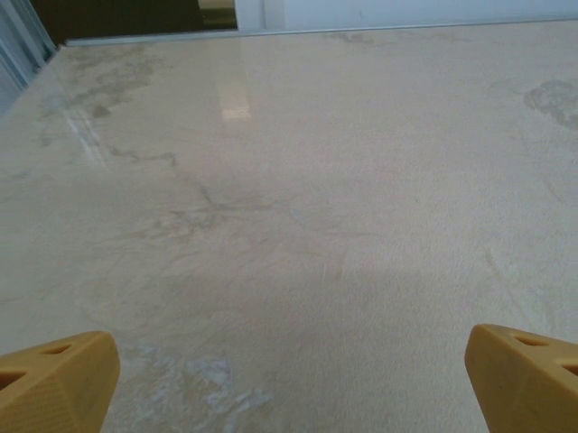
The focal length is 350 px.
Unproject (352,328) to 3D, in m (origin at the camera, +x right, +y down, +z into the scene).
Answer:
(0.033, 0.057, 0.174)

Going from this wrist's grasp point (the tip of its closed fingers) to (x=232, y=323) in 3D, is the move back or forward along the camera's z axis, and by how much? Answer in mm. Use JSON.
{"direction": "forward", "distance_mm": 85}

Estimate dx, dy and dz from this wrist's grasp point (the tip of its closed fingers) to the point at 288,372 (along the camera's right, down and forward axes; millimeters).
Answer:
(1, 39, 69)

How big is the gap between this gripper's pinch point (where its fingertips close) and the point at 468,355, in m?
0.05

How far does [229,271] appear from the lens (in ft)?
0.65

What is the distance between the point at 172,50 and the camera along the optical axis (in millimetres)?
370

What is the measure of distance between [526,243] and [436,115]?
0.12m

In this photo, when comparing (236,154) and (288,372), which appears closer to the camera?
(288,372)

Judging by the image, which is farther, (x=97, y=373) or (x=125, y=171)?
(x=125, y=171)

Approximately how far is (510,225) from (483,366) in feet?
0.49

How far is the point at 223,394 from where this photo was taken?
158 mm

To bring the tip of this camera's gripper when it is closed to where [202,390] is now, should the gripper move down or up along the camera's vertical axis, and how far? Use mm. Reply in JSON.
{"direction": "down", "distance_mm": 46}

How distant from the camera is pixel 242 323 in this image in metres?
0.18

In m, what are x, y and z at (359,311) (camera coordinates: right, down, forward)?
(0.038, 0.050, 0.179)

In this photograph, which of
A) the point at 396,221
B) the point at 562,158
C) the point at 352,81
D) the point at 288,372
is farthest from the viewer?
the point at 352,81

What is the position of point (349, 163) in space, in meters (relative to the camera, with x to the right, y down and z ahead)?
(0.045, -0.036, 0.248)

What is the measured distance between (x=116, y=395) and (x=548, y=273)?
0.23 metres

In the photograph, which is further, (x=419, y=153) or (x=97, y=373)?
(x=419, y=153)

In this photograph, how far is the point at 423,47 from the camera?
0.35m

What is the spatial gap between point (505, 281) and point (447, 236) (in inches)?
1.47

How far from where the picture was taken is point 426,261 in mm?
195

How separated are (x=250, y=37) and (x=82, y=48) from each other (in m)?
0.19

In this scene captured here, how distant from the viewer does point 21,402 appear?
63mm

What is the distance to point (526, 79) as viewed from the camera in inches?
11.90

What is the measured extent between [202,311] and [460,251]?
14.6 centimetres

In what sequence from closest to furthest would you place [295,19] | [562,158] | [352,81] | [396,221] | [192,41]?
[396,221], [562,158], [352,81], [192,41], [295,19]

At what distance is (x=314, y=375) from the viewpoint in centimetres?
16.1
